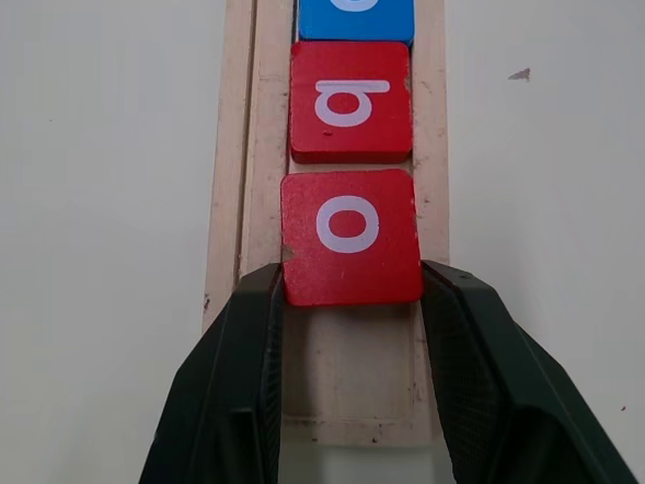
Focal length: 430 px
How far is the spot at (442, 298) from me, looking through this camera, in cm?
around 8.4 cm

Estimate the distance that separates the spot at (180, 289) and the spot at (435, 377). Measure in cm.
around 7.1 cm

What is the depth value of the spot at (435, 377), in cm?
around 8.9 cm

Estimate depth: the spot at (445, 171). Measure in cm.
around 12.3 cm

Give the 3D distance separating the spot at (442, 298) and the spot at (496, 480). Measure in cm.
around 3.1 cm

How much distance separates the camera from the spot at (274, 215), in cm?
around 11.9 cm

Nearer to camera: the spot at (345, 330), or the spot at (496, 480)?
the spot at (496, 480)

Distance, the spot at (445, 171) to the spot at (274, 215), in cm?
around 5.0 cm

